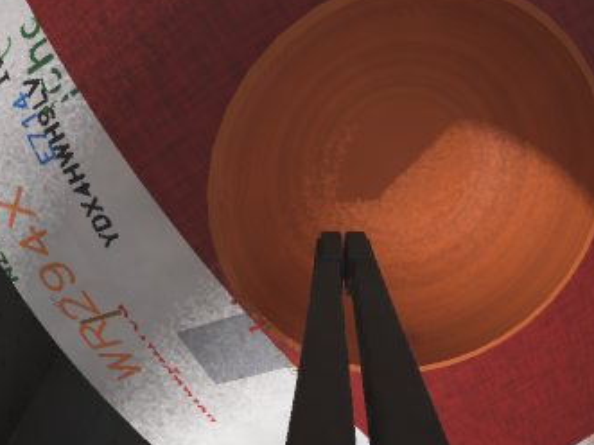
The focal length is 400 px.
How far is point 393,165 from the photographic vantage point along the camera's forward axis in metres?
0.147

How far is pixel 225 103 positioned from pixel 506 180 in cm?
11.4

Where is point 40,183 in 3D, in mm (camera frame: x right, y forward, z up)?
(-116, 154, 14)

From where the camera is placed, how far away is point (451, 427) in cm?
22.9

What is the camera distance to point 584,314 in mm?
192

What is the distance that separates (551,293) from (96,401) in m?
0.493

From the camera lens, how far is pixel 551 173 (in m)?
0.127

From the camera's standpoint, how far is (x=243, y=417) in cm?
21.8

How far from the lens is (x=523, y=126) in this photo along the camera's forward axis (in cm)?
12.8

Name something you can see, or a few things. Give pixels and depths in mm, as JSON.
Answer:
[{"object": "bowl", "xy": [413, 162], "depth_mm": 146}]

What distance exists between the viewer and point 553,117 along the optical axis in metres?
0.115

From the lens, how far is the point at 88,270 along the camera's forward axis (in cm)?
17.3

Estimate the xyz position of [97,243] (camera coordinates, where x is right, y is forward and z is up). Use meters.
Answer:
(-0.091, 0.166, -0.011)
